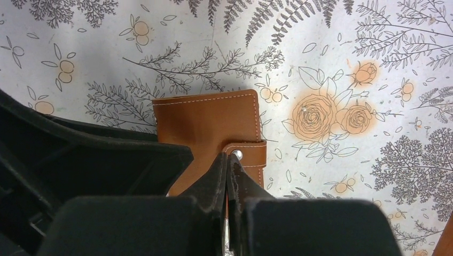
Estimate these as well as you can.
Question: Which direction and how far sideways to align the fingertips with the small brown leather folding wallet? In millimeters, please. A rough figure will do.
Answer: left 14

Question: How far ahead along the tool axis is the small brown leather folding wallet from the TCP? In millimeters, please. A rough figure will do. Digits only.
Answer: 32

